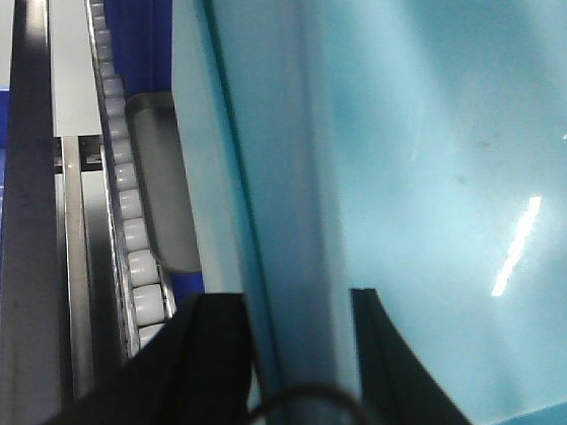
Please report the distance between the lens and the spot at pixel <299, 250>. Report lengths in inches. 3.3
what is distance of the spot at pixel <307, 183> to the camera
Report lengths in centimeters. 7.6
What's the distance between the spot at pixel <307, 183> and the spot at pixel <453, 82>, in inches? 6.6
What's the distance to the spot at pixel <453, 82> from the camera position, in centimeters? 21.8
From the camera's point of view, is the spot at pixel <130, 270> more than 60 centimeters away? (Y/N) N
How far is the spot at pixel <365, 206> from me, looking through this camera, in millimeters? 218
